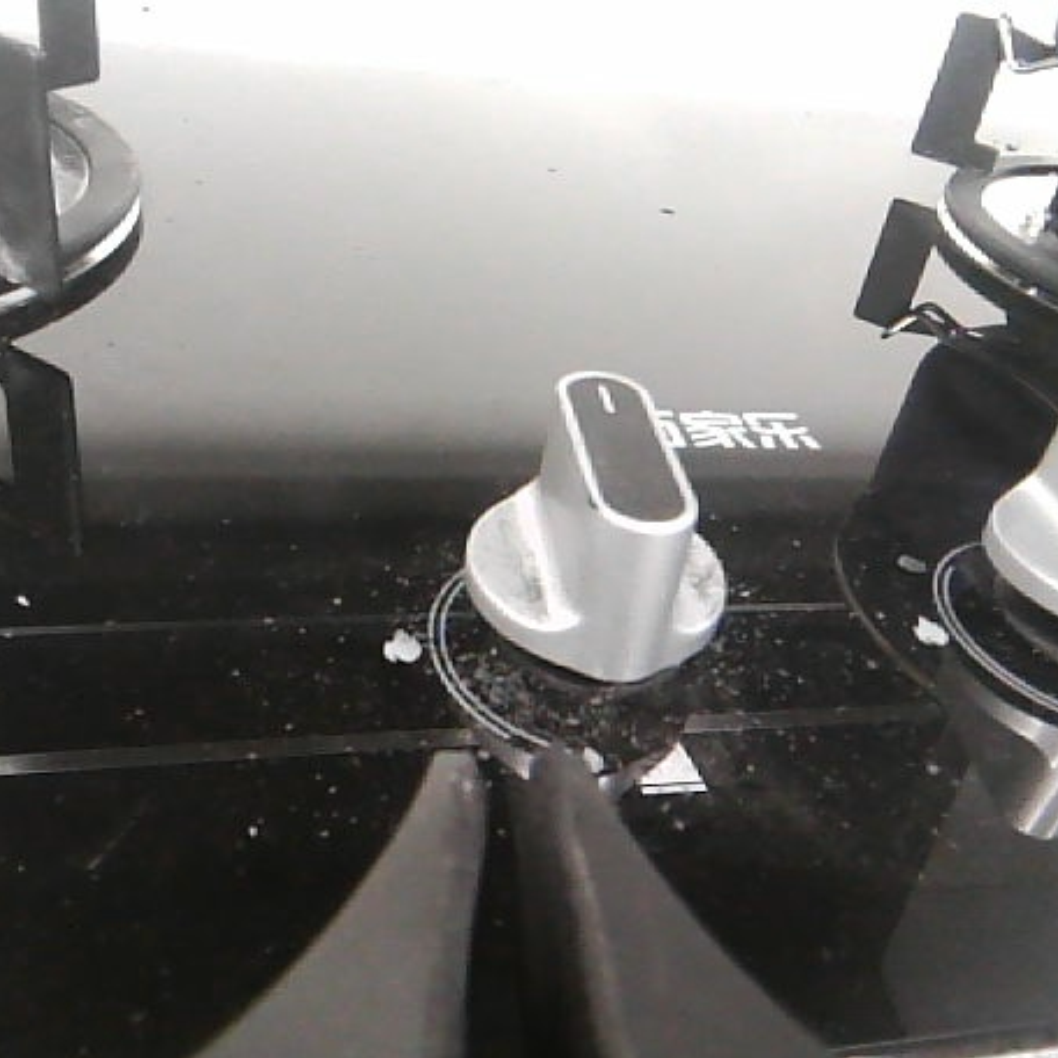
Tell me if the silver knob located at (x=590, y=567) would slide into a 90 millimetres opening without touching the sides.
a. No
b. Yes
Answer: b
